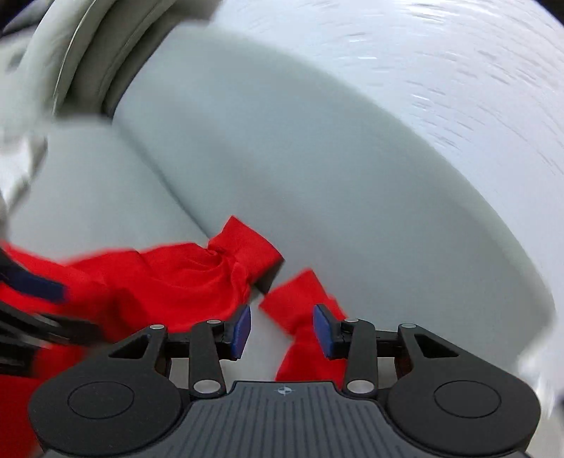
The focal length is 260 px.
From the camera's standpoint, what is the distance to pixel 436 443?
0.034 metres

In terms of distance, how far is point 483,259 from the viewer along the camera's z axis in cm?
23.0

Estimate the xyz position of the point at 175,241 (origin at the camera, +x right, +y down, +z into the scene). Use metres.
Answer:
(-0.132, -0.006, 0.291)

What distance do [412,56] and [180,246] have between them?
44.3cm

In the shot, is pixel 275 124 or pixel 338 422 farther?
pixel 275 124

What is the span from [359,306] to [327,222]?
0.336ft

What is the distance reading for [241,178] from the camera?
335mm

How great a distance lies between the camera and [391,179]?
0.871ft

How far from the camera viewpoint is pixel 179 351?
0.265 ft

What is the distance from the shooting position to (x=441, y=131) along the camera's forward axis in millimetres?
324

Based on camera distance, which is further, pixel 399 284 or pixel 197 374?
pixel 399 284

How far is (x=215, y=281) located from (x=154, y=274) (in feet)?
0.216

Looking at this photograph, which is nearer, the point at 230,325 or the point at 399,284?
the point at 230,325

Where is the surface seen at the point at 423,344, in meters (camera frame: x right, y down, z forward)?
(0.047, 0.034, 0.078)

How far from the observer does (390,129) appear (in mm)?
262

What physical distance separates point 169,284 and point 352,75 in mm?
419

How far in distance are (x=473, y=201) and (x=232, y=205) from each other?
11.76 inches

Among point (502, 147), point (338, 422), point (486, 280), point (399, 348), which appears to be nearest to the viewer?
point (338, 422)

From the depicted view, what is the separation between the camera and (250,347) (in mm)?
248

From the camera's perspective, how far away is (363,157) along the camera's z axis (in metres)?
0.275

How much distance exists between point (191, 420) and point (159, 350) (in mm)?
34

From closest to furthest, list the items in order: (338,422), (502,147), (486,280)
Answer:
(338,422) < (486,280) < (502,147)

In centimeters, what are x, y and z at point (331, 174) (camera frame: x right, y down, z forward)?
(5.1, -8.2, 29.0)
